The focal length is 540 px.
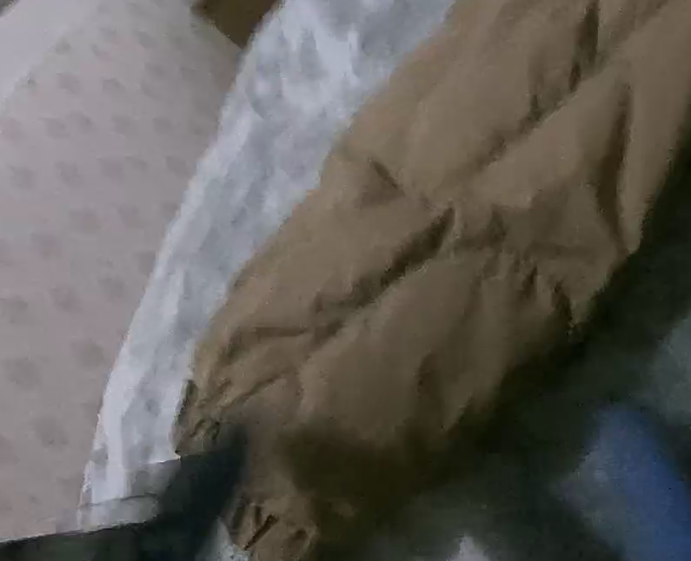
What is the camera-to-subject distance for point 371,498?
107 millimetres

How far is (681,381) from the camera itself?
83 millimetres

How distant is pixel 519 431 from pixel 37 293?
1.384 m

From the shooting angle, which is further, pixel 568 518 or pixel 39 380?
pixel 39 380

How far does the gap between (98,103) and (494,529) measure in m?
1.754

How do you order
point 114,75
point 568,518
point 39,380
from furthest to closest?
point 114,75, point 39,380, point 568,518

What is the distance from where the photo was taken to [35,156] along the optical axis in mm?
1294

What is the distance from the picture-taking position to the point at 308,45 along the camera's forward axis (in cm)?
37.8

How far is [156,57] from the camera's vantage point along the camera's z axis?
1785 millimetres

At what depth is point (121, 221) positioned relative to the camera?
4.813ft

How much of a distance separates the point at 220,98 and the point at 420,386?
2.088 meters

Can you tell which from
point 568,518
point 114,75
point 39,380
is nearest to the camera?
point 568,518

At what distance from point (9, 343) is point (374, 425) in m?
1.326

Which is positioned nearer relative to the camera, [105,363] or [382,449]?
[382,449]

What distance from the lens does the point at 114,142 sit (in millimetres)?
1528

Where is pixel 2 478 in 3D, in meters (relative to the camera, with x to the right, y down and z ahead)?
(-0.826, 0.450, 1.011)

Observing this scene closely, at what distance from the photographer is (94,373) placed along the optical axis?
1268 mm

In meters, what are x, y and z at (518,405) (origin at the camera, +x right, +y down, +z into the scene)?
(0.037, 0.027, 0.109)

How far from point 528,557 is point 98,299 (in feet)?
4.695

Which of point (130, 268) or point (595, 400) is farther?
point (130, 268)

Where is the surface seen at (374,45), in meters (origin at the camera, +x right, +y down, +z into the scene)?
(0.013, -0.132, 0.282)

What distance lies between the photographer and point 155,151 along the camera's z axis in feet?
5.435

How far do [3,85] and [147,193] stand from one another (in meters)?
0.582
